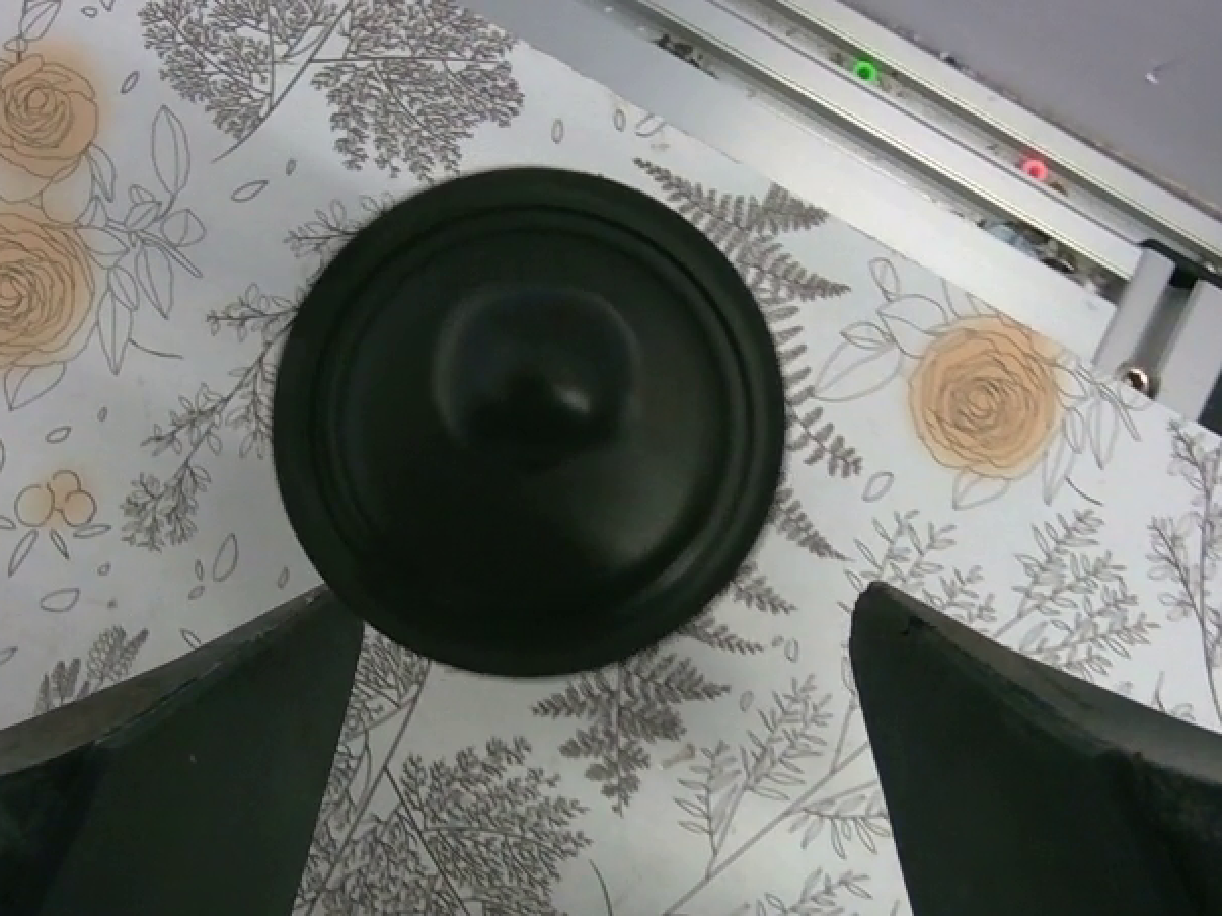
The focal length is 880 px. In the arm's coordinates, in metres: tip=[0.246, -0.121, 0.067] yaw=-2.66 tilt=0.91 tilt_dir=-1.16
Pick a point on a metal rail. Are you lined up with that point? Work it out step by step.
Metal rail: pixel (955, 142)
Spot straight below the gripper: (601, 604)
Gap right in the picture ~ 0.105 m
Gap up in the picture ~ 0.120 m
Picture right, in the arm's axes = (cos(yaw), sin(yaw)) = (cos(-2.66), sin(-2.66)) = (-0.886, -0.463)
Picture up, in the arm's axes = (-sin(yaw), cos(yaw)) = (0.463, -0.886)
Move = gap right * picture right + gap up * picture up = 0.105 * (-0.886, -0.463) + 0.120 * (0.463, -0.886) = (-0.037, -0.155) m
Goal = tip + move = (0.246, -0.121) + (-0.037, -0.155) = (0.209, -0.276) m
Length of the move = sqrt((-0.037)**2 + (-0.155)**2) = 0.159 m
Lined up (within 0.02 m)? 0.159 >= 0.02, so no
